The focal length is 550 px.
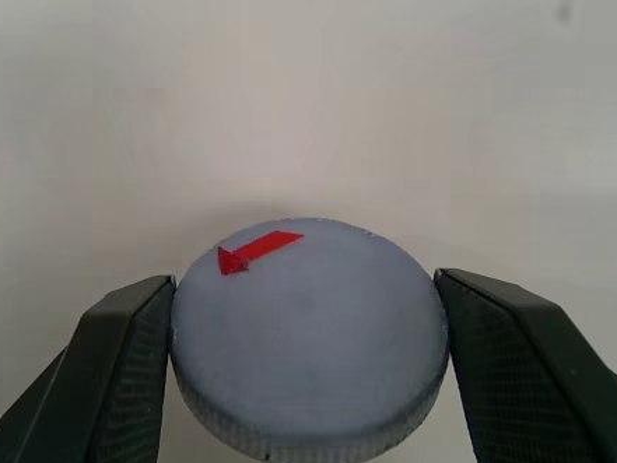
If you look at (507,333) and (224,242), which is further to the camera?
(224,242)

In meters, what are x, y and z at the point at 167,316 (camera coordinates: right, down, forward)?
(-0.024, 0.014, 0.091)

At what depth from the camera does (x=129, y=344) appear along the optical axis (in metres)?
0.069

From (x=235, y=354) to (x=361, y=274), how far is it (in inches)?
1.02

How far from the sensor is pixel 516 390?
7.2 cm

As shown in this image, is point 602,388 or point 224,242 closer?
point 602,388

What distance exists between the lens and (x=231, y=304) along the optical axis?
3.57 inches

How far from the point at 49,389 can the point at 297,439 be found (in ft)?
0.111

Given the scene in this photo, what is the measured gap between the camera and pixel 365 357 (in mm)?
85

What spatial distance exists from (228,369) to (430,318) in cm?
3.5

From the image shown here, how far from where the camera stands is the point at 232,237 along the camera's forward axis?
0.104 metres

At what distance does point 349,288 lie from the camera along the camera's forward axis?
93 millimetres

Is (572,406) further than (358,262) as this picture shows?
No

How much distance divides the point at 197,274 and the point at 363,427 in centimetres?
3.9

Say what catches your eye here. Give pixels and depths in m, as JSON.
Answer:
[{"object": "round grey lid", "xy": [311, 340], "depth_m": 0.086}]

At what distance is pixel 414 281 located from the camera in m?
0.098

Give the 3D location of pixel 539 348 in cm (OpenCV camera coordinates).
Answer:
(2.8, 1.4, 6.9)

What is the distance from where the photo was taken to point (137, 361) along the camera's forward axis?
0.236 feet
